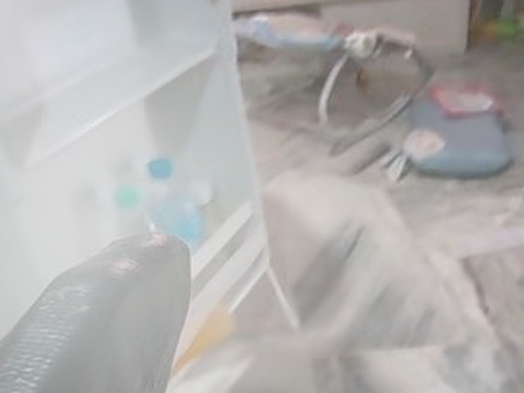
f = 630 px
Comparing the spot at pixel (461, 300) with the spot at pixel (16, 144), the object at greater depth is the spot at pixel (461, 300).
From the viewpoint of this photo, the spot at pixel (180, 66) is 74.6 cm away.
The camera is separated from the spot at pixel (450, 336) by 112.4 cm.
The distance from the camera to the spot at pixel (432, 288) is 124.5 cm.
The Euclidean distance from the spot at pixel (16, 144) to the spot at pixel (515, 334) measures 90.4 cm.
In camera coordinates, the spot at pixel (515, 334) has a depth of 110.8 cm.
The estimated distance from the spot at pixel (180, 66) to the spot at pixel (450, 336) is 71.0 cm.
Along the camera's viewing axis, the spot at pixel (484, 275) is 125.9 cm out.
